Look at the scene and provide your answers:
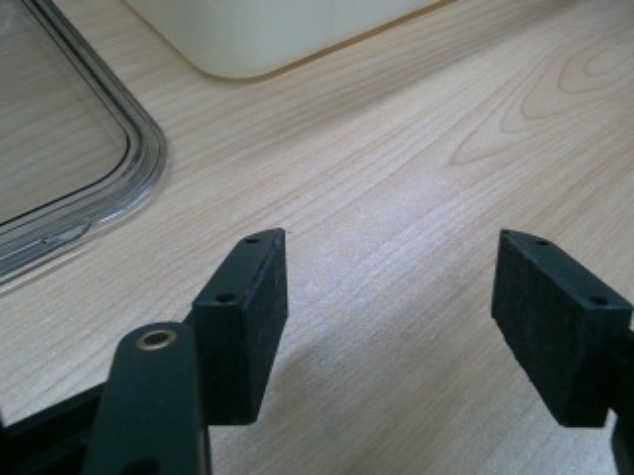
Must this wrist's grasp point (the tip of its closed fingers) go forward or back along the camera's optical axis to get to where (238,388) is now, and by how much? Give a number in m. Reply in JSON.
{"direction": "back", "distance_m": 0.040}

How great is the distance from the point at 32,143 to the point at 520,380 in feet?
0.60

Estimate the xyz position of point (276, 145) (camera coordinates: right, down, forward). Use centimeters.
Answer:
(-1.5, -3.5, 16.5)

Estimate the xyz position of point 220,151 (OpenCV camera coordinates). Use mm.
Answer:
(-35, -32, 163)

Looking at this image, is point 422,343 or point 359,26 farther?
point 359,26

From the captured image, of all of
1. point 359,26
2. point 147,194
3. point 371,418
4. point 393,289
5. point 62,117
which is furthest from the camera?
point 359,26

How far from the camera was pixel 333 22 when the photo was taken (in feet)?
0.61

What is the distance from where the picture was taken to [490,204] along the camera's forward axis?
0.485 feet

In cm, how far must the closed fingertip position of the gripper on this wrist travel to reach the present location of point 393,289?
1.9

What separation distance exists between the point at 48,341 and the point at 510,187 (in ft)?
0.50

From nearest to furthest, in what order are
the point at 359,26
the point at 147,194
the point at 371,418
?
1. the point at 371,418
2. the point at 147,194
3. the point at 359,26

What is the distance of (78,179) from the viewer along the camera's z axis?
154mm

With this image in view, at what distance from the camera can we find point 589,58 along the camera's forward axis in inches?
7.92

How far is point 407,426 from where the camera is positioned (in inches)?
4.17

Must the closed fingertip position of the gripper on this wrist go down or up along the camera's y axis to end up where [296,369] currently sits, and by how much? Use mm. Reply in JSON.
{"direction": "down", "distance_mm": 28}

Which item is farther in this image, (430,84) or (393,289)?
(430,84)

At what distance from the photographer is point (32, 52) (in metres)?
0.20

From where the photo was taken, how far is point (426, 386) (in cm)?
11.1

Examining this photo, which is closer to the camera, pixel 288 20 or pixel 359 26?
pixel 288 20

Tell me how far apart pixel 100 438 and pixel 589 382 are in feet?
0.23

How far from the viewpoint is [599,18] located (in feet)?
0.73

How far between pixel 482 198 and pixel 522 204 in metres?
0.01

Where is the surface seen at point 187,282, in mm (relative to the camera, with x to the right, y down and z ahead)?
(-38, 13, 131)

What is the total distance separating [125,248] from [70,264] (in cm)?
1.6

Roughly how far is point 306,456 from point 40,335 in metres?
0.08

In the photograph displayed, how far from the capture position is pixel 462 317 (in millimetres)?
123

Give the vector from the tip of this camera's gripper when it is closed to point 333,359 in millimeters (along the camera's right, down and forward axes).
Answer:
(-14, 25, 4)
